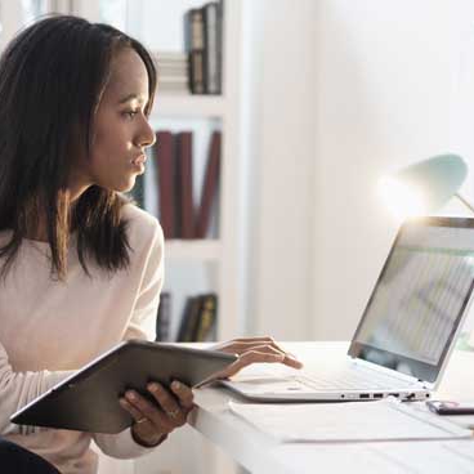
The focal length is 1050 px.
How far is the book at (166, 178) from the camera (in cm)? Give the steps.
Edges: (165, 131), (165, 237)
Actual span ≈ 30.4 cm
Apparent span = 237 - 131 = 106 px
Distance from the camera = focal length × actual span / apparent span = 1050 × 30.4 / 106 = 301.1 cm
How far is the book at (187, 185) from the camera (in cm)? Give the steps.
Edges: (184, 131), (187, 238)
Actual span ≈ 30.6 cm
Apparent span = √((187 - 184)² + (238 - 131)²) = 107 px
Distance from the camera = focal length × actual span / apparent span = 1050 × 30.6 / 107 = 300.3 cm
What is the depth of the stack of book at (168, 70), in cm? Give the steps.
Edges: (170, 52), (170, 91)
Actual span ≈ 11.1 cm
Apparent span = 91 - 52 = 39 px
Distance from the camera = focal length × actual span / apparent span = 1050 × 11.1 / 39 = 298.8 cm
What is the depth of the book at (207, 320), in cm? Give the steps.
Edges: (212, 293), (204, 341)
Actual span ≈ 14.2 cm
Apparent span = √((212 - 204)² + (341 - 293)²) = 49 px
Distance from the camera = focal length × actual span / apparent span = 1050 × 14.2 / 49 = 304.3 cm
